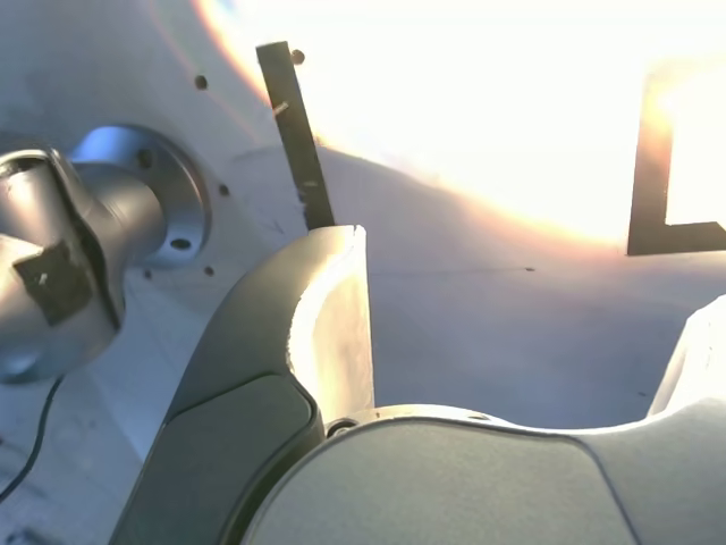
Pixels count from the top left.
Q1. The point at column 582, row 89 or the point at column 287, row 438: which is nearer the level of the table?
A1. The point at column 582, row 89

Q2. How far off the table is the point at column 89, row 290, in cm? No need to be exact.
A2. 10 cm

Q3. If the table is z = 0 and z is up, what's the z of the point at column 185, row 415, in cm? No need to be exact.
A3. 21 cm

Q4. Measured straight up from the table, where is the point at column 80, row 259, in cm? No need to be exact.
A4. 9 cm

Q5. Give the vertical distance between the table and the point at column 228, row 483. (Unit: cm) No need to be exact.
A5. 22 cm

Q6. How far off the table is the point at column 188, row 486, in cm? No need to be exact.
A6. 22 cm

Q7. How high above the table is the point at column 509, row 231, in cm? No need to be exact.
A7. 0 cm

